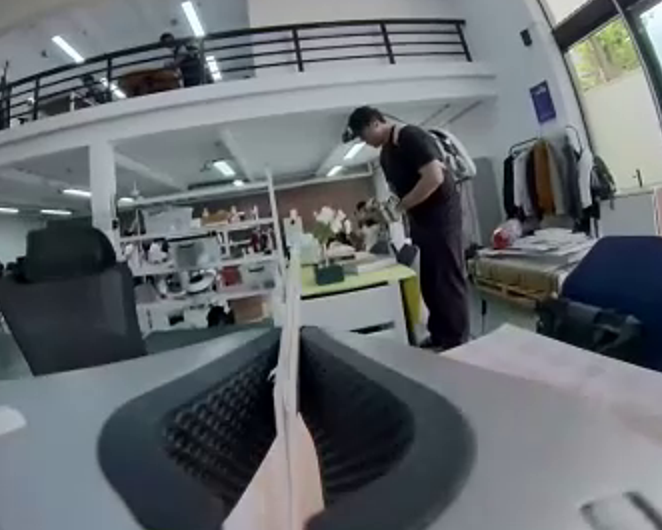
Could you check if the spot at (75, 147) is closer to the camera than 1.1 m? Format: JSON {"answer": false}
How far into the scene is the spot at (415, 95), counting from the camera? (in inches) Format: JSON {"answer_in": 131}
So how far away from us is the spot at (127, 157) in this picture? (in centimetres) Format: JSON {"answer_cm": 399}
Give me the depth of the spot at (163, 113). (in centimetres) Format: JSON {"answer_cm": 287}
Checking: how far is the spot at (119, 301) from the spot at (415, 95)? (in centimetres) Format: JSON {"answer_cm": 374}
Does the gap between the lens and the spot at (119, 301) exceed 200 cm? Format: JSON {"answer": false}
